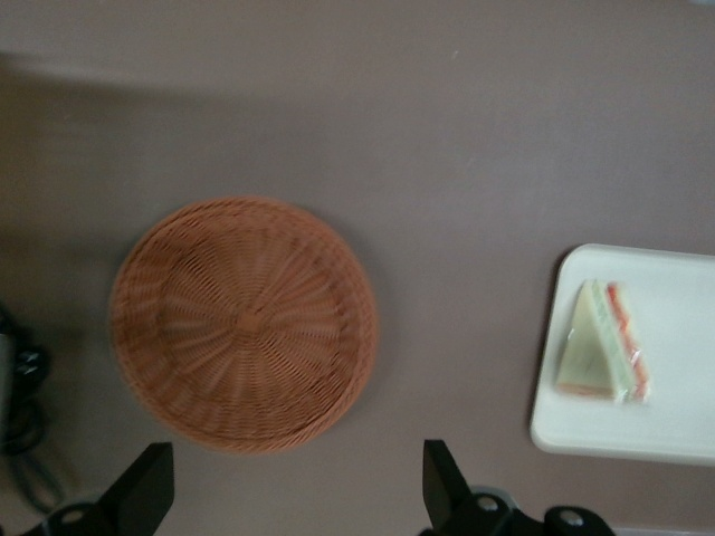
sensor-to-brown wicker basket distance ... 51.6 centimeters.
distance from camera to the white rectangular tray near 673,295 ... 53.5 centimeters.
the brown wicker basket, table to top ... 5.6 centimeters.
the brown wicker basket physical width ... 28.9 centimeters.
